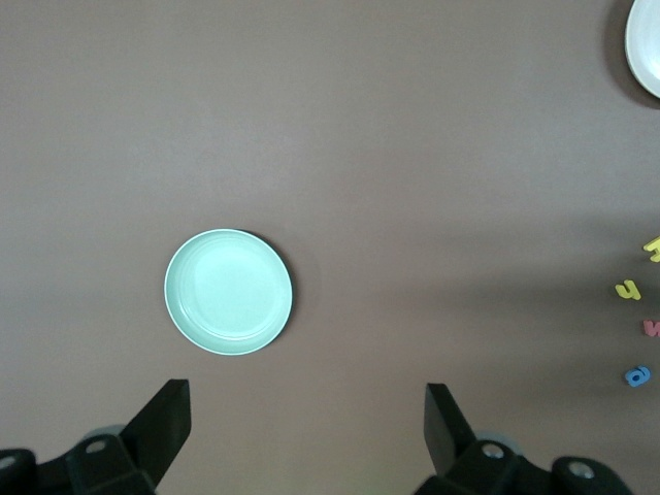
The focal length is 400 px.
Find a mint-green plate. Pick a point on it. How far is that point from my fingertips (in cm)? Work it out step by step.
Where the fingertips would meet: at (308, 403), depth ≈ 16.4 cm
Mint-green plate: at (228, 283), depth ≈ 63.1 cm
Forward = object depth − fingertip depth = 63.1 − 16.4 = 46.7 cm
Right of the fingertips ≈ -15.5 cm
Down from the fingertips ≈ -1.3 cm
Distance = √(forward² + right² + down²) = √(46.7² + (-15.5)² + (-1.3)²) = 49.2 cm
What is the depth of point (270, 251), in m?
0.599
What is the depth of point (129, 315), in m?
0.652
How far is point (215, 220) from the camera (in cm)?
62.1
